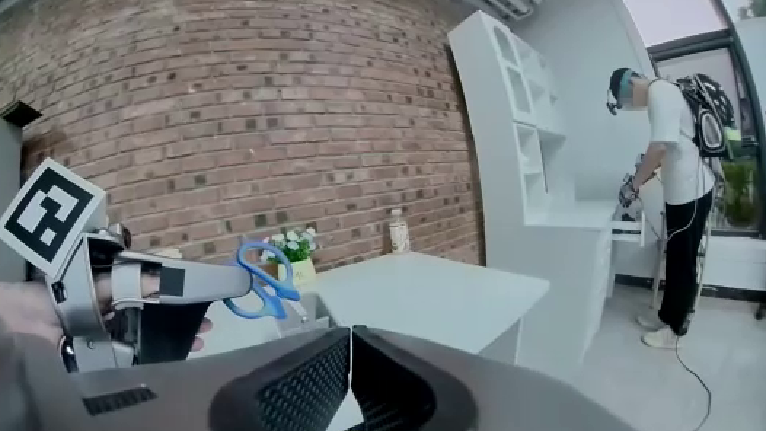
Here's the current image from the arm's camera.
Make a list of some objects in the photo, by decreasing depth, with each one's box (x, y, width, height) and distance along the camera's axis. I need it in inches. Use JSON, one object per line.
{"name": "white bottle", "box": [389, 208, 22, 45], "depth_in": 33.6}
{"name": "white flower pot", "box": [278, 258, 38, 29], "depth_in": 27.1}

